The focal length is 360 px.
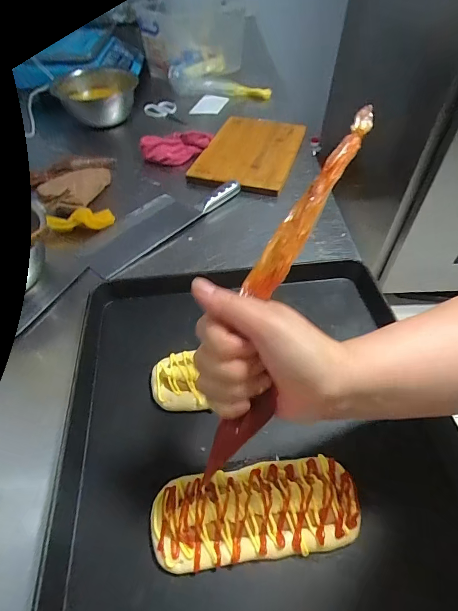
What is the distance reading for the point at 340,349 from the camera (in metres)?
0.26

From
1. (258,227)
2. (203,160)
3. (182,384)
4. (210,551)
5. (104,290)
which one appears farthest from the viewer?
(203,160)

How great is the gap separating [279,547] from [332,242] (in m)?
0.45

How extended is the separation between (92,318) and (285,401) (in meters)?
0.36

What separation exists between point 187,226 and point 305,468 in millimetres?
432

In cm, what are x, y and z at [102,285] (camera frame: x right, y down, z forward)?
(-17.6, -2.8, 50.5)

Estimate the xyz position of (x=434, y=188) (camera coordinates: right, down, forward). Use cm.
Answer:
(64.0, -36.3, 112.4)

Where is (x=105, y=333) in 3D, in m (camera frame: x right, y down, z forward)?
(-0.179, 0.041, 0.524)

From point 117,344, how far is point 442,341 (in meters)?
0.42

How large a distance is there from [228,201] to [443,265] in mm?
1144

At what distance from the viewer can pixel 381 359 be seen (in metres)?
0.26

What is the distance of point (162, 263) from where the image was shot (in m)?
0.57

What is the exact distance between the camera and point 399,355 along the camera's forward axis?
25.8 cm

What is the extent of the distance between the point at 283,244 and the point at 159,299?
0.993ft

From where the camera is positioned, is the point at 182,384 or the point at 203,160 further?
the point at 203,160

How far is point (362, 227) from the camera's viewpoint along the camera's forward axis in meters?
1.40

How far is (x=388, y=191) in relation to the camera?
1.30 m

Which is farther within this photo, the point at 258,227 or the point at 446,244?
the point at 446,244

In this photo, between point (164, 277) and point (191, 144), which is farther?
point (191, 144)

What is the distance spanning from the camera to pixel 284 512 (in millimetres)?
327

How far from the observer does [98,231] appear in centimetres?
61.3

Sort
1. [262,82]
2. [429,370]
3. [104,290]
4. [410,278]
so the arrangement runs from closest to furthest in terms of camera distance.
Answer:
[429,370], [104,290], [262,82], [410,278]

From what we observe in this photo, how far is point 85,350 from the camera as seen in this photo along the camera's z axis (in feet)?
1.70
